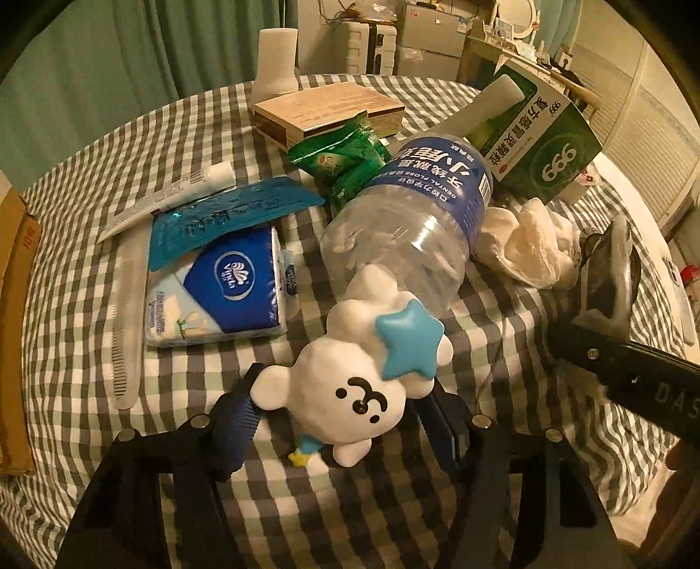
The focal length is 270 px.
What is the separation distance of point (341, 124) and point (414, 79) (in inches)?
8.41

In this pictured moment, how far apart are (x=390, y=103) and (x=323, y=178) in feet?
0.35

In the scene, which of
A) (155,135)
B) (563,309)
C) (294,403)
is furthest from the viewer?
(155,135)

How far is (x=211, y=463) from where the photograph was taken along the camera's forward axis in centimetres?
6.0

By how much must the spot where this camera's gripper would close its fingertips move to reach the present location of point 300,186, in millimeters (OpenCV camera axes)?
(-23, -102, 21)

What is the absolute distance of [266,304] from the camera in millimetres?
114

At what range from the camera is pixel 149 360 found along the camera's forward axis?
11.6 centimetres

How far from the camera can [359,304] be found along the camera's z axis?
8.7cm

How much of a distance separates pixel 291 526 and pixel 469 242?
14.7 centimetres

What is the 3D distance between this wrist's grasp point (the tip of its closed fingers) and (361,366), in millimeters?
51

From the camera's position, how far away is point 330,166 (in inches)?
5.58

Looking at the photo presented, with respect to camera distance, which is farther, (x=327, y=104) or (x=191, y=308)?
(x=327, y=104)

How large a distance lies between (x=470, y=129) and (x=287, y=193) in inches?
5.53

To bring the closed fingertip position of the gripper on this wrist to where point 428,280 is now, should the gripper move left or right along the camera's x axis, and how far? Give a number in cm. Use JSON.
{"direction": "right", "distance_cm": 3.4}

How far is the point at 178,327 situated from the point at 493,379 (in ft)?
0.50

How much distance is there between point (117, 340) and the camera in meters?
0.12

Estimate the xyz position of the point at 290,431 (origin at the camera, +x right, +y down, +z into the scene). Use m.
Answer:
(-0.021, 0.057, 0.105)

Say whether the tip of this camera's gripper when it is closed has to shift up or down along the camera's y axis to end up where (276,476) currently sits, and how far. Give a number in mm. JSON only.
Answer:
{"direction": "down", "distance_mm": 42}

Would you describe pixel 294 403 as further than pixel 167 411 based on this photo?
No

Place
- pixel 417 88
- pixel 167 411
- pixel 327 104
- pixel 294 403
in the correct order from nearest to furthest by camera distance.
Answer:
pixel 294 403
pixel 167 411
pixel 327 104
pixel 417 88

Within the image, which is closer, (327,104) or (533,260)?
(533,260)

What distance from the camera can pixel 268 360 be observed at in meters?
0.12

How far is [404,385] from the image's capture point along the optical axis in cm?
8.7

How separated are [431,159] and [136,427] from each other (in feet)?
0.64

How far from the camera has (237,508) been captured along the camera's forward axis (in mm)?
89

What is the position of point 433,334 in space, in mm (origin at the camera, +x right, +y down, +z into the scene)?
(32, 12, 86)

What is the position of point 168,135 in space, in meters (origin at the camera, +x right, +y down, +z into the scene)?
(-0.177, -0.169, 0.199)
